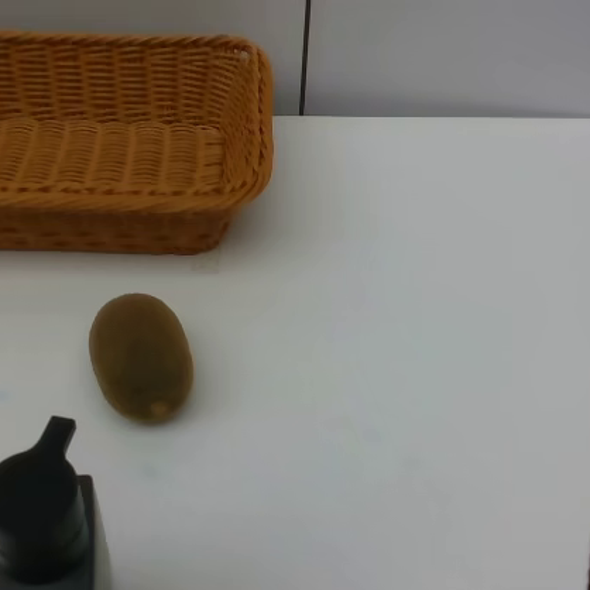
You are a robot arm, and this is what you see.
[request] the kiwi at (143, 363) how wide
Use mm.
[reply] Approx. 54 mm.
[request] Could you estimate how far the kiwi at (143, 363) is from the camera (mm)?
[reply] Approx. 443 mm.
